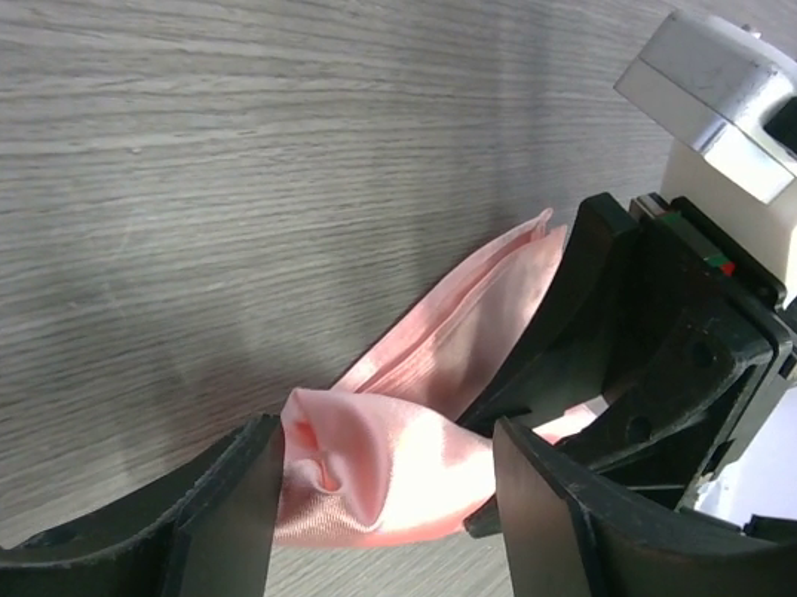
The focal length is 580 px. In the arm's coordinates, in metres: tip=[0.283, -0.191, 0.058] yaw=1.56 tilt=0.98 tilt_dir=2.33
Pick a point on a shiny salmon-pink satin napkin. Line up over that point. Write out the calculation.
Shiny salmon-pink satin napkin: pixel (380, 468)
Spot straight below the gripper: (314, 405)
Gap right in the image: about 0.004 m
Gap up in the image: about -0.014 m
Image right, in the arm's axes = (cos(yaw), sin(yaw)) = (cos(1.56), sin(1.56)) = (0.011, 1.000)
Image up, in the arm's axes = (-sin(yaw), cos(yaw)) = (-1.000, 0.011)
Move = gap right * image right + gap up * image up = 0.004 * (0.011, 1.000) + (-0.014) * (-1.000, 0.011) = (0.014, 0.004) m
New position = tip + move = (0.283, -0.191) + (0.014, 0.004) = (0.297, -0.187) m
Length of the move = sqrt(0.014^2 + 0.004^2) = 0.015 m
Lined up before moving (within 0.02 m)? 0.015 < 0.02, so yes
